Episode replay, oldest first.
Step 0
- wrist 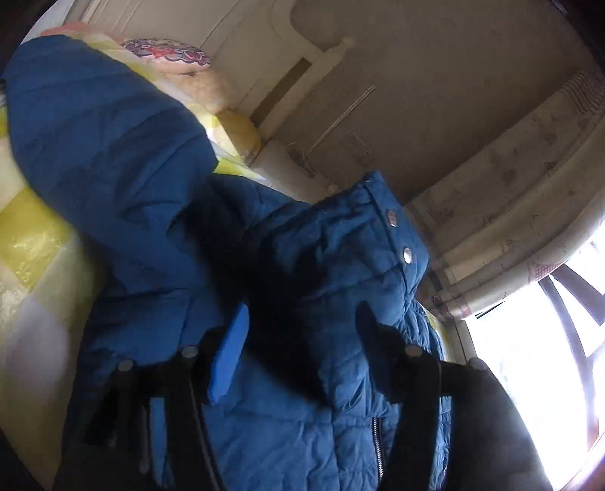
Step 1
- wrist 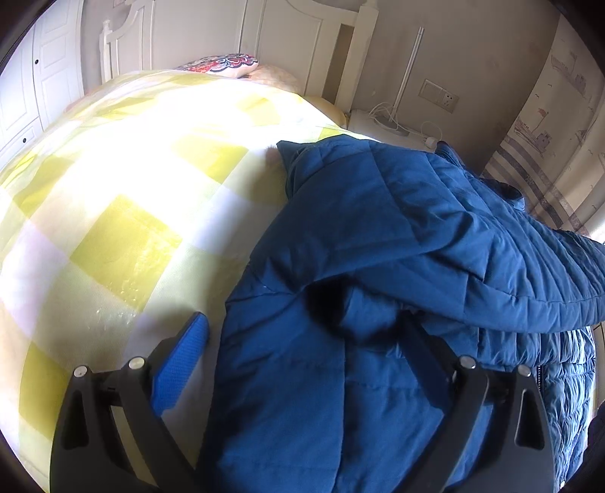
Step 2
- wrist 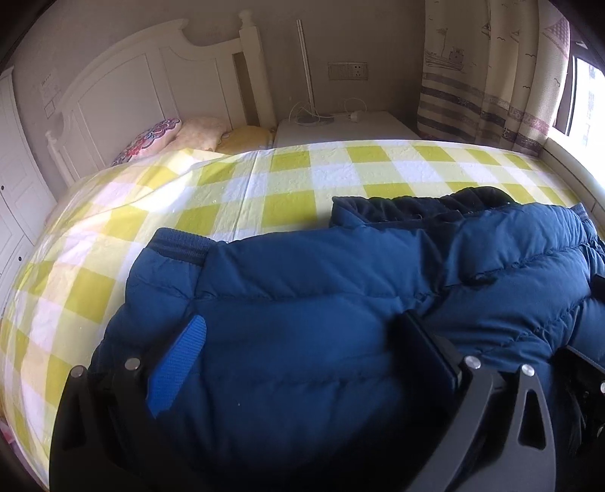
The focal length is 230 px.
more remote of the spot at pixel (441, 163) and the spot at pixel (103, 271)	spot at pixel (441, 163)
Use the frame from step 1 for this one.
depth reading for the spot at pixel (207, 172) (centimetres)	16.7
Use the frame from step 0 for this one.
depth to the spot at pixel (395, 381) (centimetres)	6.8
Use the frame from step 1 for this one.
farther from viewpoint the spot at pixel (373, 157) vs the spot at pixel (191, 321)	spot at pixel (373, 157)
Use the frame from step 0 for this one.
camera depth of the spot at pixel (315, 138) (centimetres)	94.4
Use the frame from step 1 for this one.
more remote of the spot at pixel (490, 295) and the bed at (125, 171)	bed at (125, 171)
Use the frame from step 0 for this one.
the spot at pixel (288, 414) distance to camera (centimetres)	13.9
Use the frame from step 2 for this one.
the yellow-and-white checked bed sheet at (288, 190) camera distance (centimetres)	26.8
